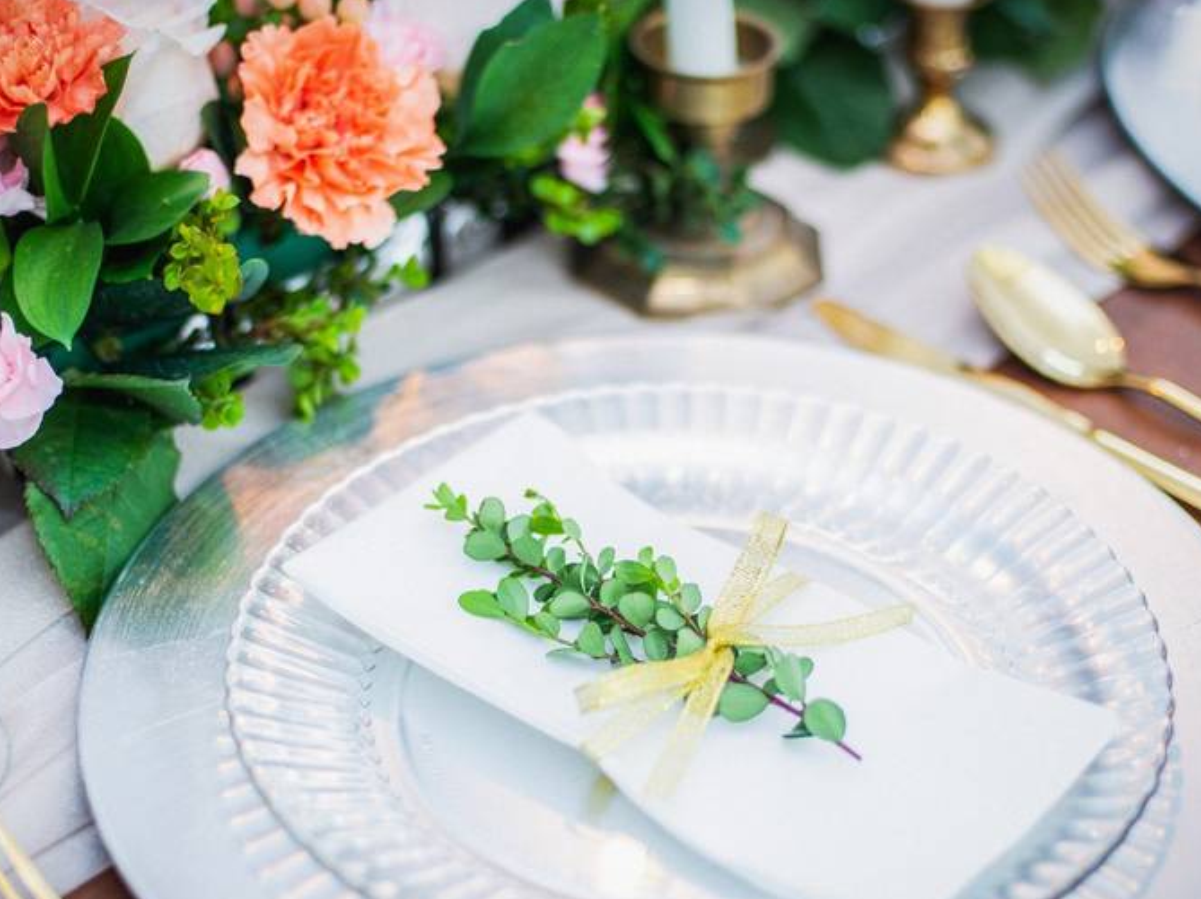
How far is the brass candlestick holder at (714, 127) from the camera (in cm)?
94.1
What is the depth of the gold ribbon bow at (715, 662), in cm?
63.1
